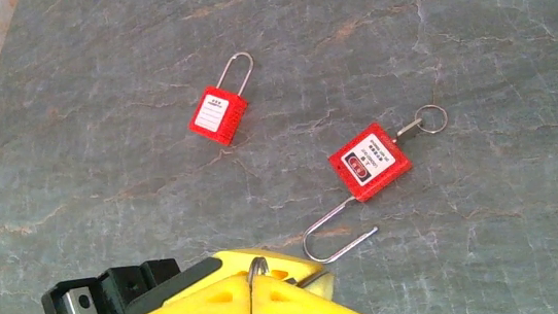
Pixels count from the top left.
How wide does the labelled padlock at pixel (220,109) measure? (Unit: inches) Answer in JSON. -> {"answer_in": 1.6}
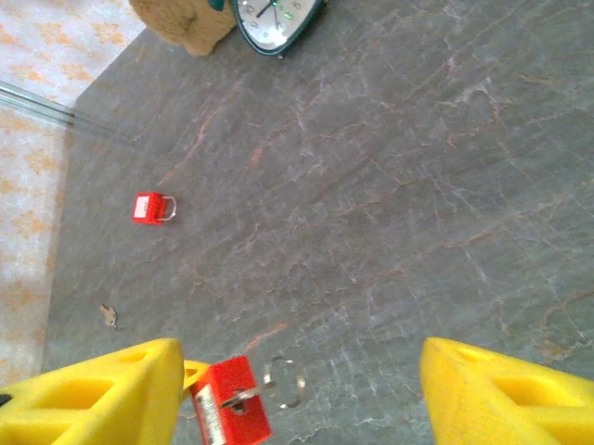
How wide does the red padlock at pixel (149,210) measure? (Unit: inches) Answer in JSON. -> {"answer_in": 1.5}
